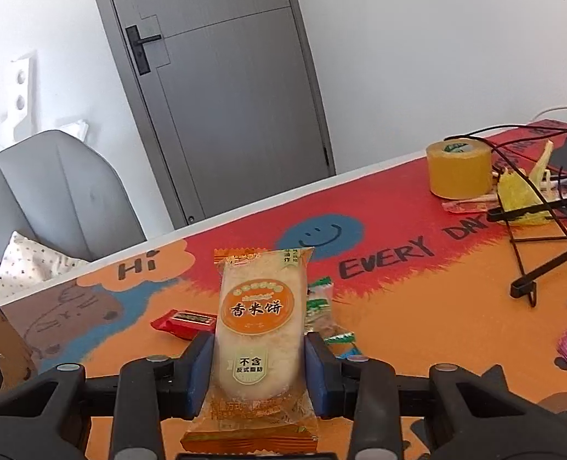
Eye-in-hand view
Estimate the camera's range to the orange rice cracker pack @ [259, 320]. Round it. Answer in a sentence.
Seen from the camera, the orange rice cracker pack @ [259, 320] lies at a depth of 5 inches.

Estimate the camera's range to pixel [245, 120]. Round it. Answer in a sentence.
Seen from the camera, pixel [245, 120] lies at a depth of 72 inches.

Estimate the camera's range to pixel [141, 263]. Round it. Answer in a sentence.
Seen from the camera, pixel [141, 263] lies at a depth of 18 inches.

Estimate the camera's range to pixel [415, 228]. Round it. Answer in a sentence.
Seen from the camera, pixel [415, 228] lies at a depth of 16 inches.

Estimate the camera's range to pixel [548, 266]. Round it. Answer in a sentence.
Seen from the camera, pixel [548, 266] lies at a depth of 11 inches.

